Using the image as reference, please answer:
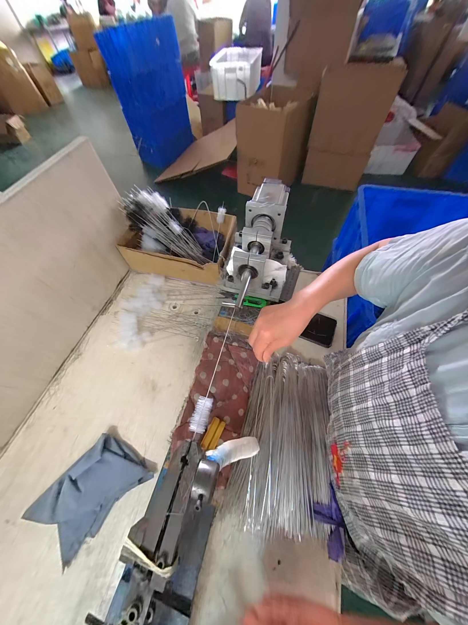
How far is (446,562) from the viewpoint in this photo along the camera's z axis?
147 mm

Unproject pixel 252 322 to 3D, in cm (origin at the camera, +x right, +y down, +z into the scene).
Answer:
(4.1, 2.3, 44.7)

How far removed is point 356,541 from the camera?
27.7 centimetres

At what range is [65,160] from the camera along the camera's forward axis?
38.2 centimetres

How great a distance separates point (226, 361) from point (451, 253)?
33.6 centimetres

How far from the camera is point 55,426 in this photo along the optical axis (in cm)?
39.9

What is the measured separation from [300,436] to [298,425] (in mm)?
17

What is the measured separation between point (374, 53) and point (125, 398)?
2.897 m

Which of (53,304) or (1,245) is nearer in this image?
(1,245)

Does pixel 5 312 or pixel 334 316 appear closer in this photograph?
pixel 5 312

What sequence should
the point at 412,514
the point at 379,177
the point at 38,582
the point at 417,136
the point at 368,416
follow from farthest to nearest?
the point at 379,177, the point at 417,136, the point at 38,582, the point at 368,416, the point at 412,514

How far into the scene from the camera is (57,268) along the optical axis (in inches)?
16.08

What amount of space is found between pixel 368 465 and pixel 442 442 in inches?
3.30

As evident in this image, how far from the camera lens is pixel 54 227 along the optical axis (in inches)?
15.17

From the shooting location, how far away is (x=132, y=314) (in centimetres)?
49.5

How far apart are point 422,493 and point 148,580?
26.0 cm

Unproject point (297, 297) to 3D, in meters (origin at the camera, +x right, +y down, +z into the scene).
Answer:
(0.108, -0.026, 0.341)

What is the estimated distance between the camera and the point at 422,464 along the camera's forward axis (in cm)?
17.0

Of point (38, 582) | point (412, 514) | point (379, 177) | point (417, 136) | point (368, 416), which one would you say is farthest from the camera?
point (379, 177)

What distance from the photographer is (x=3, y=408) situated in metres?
0.369

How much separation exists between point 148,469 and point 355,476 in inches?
12.98

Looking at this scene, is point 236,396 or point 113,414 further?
point 113,414

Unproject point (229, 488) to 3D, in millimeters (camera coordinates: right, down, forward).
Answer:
(-7, 278, 317)
